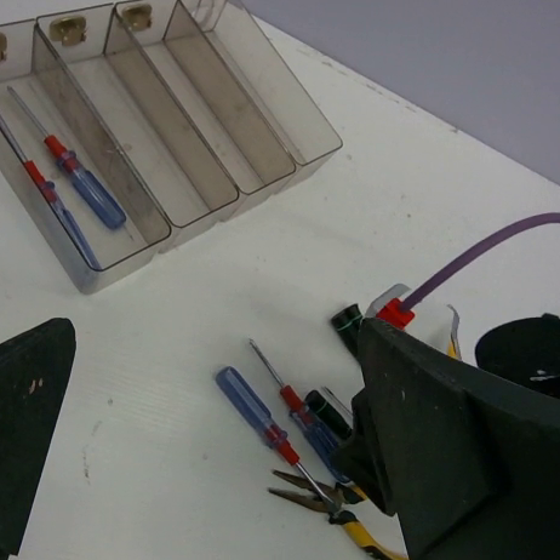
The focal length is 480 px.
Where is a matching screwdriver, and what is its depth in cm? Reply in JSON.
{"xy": [86, 183], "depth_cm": 41.9}
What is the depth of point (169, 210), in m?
0.461
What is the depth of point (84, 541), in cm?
33.8
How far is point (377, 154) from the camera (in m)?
0.619
